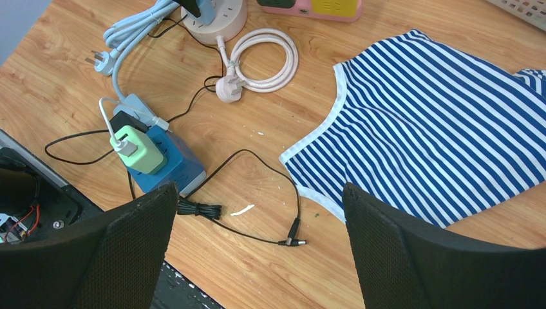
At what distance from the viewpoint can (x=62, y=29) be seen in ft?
1.687

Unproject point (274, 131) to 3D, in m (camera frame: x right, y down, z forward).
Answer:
(0.006, -0.029, 0.381)

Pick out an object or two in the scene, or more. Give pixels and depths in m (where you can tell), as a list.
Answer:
- striped shirt (438, 129): 0.319 m
- green charger (145, 152): 0.263 m
- black barrel-plug cable (293, 241)

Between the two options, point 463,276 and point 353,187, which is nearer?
point 463,276

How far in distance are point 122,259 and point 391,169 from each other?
0.985 feet

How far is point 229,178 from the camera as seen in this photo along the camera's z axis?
14.83 inches

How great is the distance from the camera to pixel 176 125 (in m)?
0.414

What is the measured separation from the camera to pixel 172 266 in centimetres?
36.3

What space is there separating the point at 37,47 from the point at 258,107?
0.458 m

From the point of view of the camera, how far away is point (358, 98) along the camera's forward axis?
364 mm

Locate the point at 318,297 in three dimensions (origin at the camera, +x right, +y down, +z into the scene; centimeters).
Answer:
(5.6, 16.8, 31.9)

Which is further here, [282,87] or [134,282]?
[282,87]

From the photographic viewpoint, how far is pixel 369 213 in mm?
107

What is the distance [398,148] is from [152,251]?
0.298 m

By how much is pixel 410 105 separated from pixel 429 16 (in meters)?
0.143

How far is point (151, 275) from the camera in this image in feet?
0.386

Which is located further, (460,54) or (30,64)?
(30,64)

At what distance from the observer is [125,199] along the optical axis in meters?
0.399
